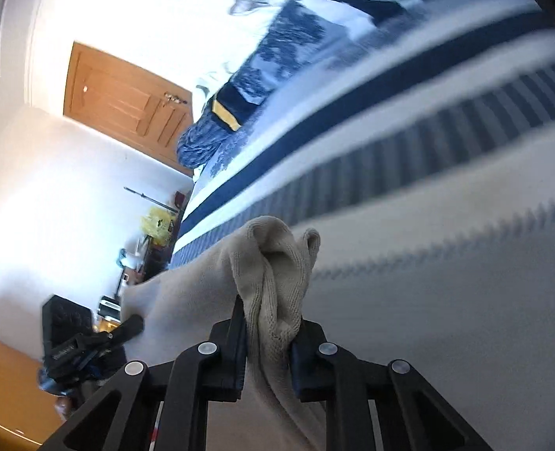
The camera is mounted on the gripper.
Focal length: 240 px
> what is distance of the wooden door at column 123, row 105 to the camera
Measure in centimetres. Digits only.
175.2
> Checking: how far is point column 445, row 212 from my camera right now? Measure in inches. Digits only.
7.0
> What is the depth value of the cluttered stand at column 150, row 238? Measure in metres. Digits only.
1.660
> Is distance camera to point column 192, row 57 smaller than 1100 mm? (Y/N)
N
